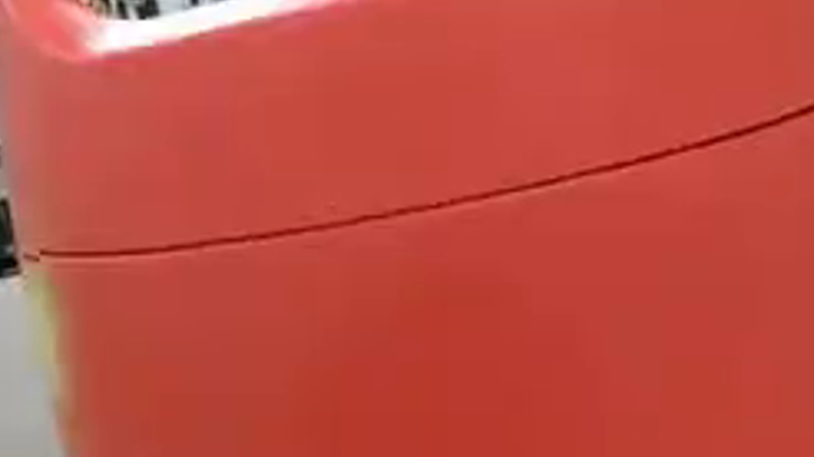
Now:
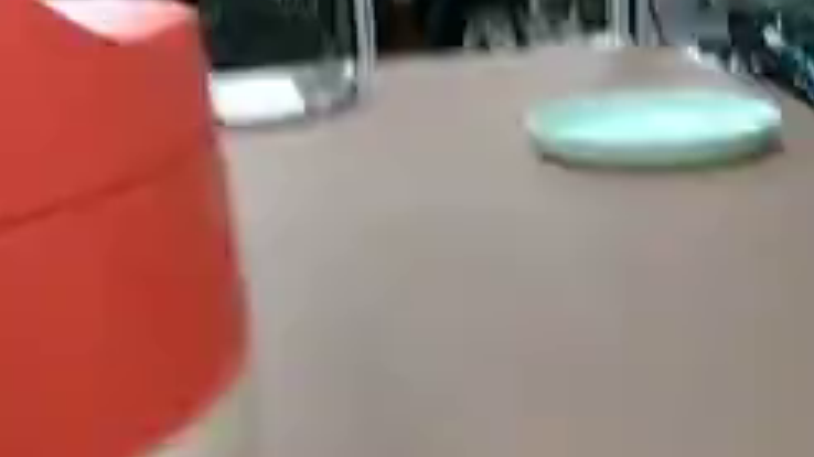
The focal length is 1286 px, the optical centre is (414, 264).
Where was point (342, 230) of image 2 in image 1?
hidden
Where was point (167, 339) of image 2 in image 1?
out of view
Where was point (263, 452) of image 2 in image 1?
out of view
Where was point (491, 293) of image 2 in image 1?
out of view
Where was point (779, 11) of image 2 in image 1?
out of view
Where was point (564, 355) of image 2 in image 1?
out of view
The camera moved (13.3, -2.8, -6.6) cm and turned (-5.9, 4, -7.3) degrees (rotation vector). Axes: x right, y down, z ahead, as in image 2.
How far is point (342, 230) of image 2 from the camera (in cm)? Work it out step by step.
Same point in image 1: hidden, so can't triangulate
Estimated depth ≈ 79.2 cm
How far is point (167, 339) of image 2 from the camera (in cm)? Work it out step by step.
Same point in image 1: out of view, so can't triangulate
Estimated depth ≈ 29.7 cm
